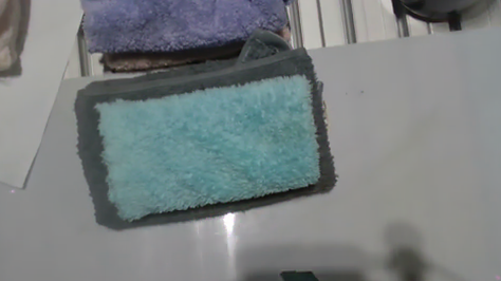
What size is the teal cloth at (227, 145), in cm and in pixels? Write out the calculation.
Real size ≈ 14.4 cm
Edges: (105, 163), (315, 133)
Apparent size = √((315 − 105)² + (163 − 133)²) = 212 px
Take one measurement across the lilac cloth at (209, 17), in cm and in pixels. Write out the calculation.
Real size ≈ 14.8 cm
Edges: (85, 17), (285, 17)
Apparent size = 285 − 85 = 200 px
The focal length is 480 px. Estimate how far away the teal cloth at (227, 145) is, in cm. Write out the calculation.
Distance from the camera = focal length × real size / apparent size = 480 × 14.4 / 212 = 32.6 cm
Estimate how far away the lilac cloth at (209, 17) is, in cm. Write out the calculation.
Distance from the camera = focal length × real size / apparent size = 480 × 14.8 / 200 = 35.5 cm
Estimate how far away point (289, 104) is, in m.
0.315
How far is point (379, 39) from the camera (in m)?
0.411
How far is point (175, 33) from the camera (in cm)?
36.2
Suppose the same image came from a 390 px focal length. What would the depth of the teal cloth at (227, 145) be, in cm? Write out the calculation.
Distance from the camera = focal length × real size / apparent size = 390 × 14.4 / 212 = 26.5 cm
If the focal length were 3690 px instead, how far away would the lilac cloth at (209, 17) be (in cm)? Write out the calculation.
Distance from the camera = focal length × real size / apparent size = 3690 × 14.8 / 200 = 273.1 cm
